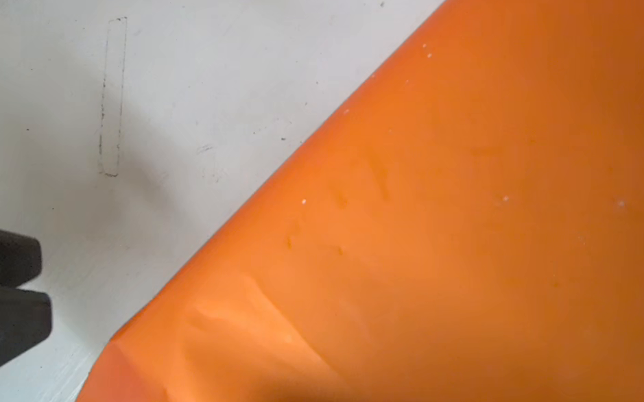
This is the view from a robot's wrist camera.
Say which is nearer to the lens: the surface at (466, 6) or the surface at (73, 112).
the surface at (466, 6)
please estimate depth for the surface at (604, 122)
roughly 102 mm
What's the distance from my viewpoint to the surface at (499, 65)?
roughly 112 mm
What's the z-distance of the surface at (403, 397) from the camera?
roughly 97 mm
Is the surface at (222, 347) set back farther from the camera than the surface at (386, 31)? Reply YES or NO.
NO
So how far is the surface at (403, 397) from the surface at (604, 122)?
roughly 70 mm
